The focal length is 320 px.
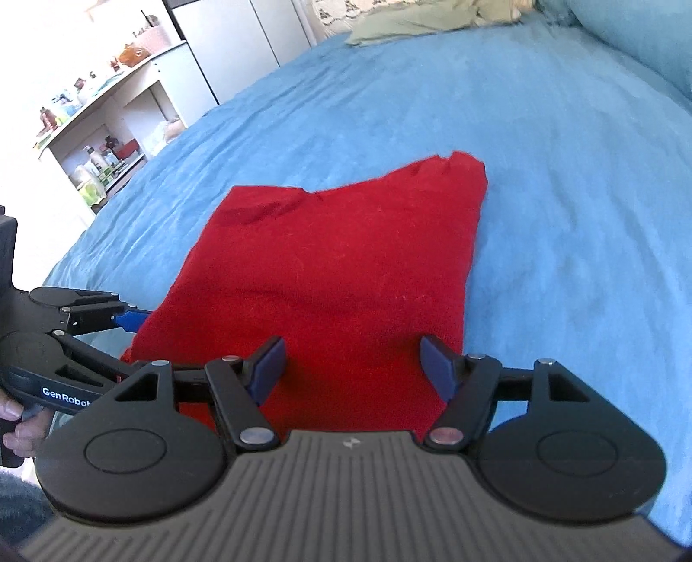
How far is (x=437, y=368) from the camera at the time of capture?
10.9 centimetres

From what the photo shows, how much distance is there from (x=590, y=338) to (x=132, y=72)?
144.2 cm

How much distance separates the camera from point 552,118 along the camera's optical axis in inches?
11.52

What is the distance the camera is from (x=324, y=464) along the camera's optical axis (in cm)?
5.1

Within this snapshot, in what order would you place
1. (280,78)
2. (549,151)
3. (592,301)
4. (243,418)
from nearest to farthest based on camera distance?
(243,418) → (592,301) → (549,151) → (280,78)

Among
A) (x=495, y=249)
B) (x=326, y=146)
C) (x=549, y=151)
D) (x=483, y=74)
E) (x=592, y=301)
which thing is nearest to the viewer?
(x=592, y=301)

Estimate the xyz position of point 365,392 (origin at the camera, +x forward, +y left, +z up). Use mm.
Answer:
(130, -6, -49)

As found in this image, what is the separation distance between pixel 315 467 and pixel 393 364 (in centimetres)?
8.7

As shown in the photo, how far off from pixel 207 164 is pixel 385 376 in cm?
46.5

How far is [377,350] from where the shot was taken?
13.8cm

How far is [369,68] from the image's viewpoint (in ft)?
2.100

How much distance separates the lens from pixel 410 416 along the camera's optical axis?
0.397ft

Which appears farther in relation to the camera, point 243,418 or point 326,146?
point 326,146

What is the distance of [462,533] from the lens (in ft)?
0.112

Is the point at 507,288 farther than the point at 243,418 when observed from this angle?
Yes

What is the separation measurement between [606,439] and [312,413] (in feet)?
0.373

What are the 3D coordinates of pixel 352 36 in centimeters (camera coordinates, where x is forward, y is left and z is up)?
(95.3, -0.2, 89.4)

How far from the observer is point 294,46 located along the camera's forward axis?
144.8 centimetres

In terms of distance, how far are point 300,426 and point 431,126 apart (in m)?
0.333

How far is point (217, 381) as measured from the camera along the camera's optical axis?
0.259 feet

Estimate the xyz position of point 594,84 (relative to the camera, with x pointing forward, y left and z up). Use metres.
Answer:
(0.347, -0.406, 0.322)

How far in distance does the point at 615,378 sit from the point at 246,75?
1.585m

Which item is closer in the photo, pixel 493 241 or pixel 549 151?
pixel 493 241
